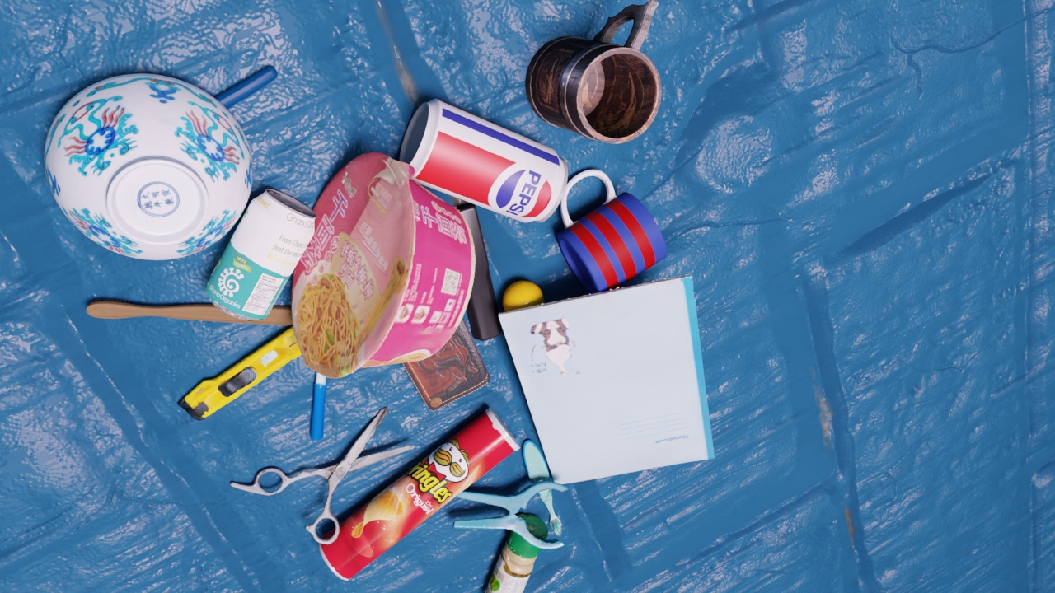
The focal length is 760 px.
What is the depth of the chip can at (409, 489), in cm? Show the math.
Edge pixels: (326, 565), (504, 427)
Physical size across the line of sight ≈ 22.6 cm
Size in the image = √((504 − 326)² + (565 − 427)²) = 225 px
Distance from the camera = focal length × physical size / size in the image = 760 × 22.6 / 225 = 76.3 cm
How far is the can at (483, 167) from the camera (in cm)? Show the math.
Edge pixels: (405, 131), (561, 199)
Physical size across the line of sight ≈ 14.6 cm
Size in the image = √((561 − 405)² + (199 − 131)²) = 170 px
Distance from the camera = focal length × physical size / size in the image = 760 × 14.6 / 170 = 65.3 cm
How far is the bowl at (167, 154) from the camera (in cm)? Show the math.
Edge pixels: (44, 165), (250, 165)
Physical size across the line of sight ≈ 15.1 cm
Size in the image = 250 − 44 = 206 px
Distance from the camera = focal length × physical size / size in the image = 760 × 15.1 / 206 = 55.7 cm
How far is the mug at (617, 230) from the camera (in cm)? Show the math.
Edge pixels: (572, 177), (632, 278)
Physical size across the line of sight ≈ 11.2 cm
Size in the image = √((632 − 572)² + (278 − 177)²) = 117 px
Distance from the camera = focal length × physical size / size in the image = 760 × 11.2 / 117 = 72.8 cm
